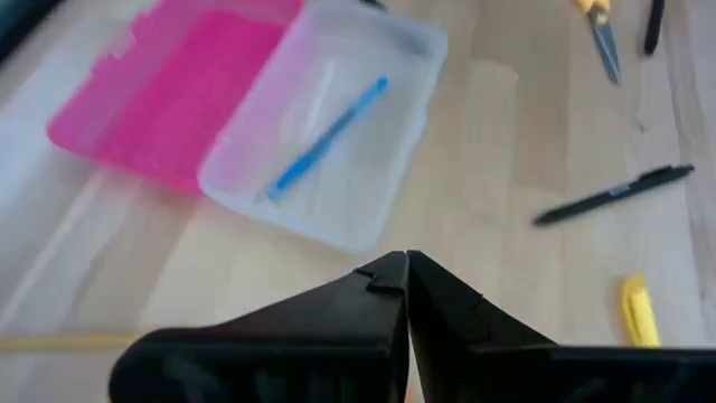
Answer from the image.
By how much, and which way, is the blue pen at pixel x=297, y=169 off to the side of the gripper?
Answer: 62 mm to the left to line up with the blue pen.
